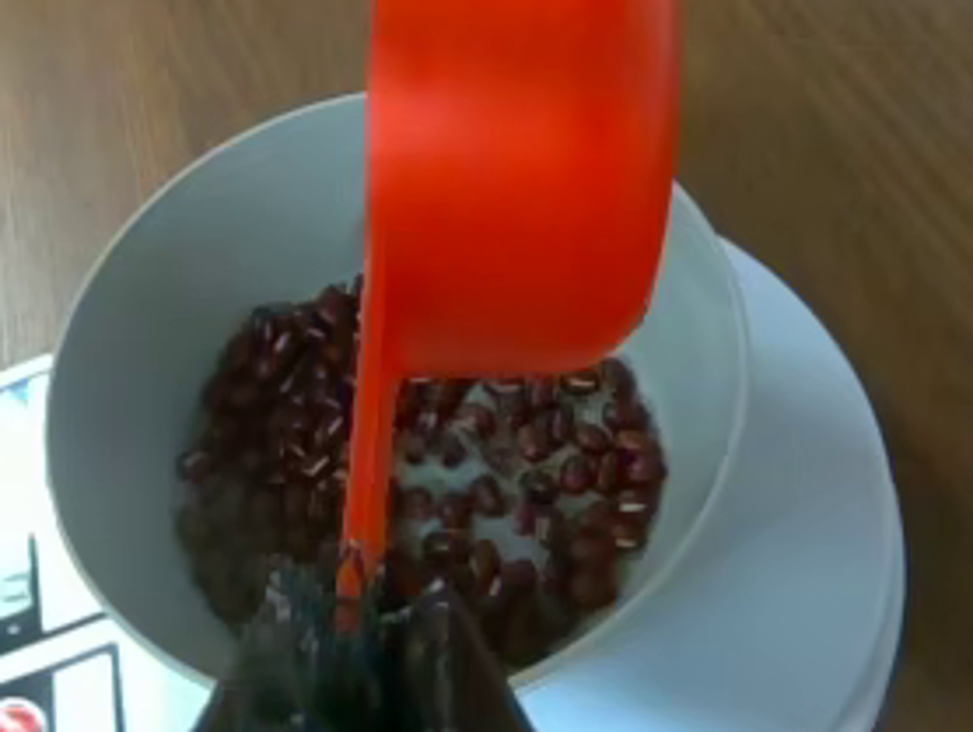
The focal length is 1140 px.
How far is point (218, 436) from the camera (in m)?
0.228
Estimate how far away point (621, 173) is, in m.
0.100
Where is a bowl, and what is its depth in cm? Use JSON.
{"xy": [239, 236], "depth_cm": 23.6}
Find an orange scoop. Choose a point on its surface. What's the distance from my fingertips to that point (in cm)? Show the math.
Where the fingertips would meet: at (379, 631), depth: about 9.5 cm
Orange scoop: at (526, 12), depth: about 10.0 cm
Ahead = object depth - fingertip depth = 10.0 - 9.5 = 0.5 cm
Right of the fingertips: about 1.3 cm
Down from the fingertips: about -5.3 cm
Distance = sqrt(ahead^2 + right^2 + down^2) = sqrt(0.5^2 + 1.3^2 + (-5.3)^2) = 5.5 cm
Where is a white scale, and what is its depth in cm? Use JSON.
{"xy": [708, 726], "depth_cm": 19.3}
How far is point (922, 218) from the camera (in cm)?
29.2
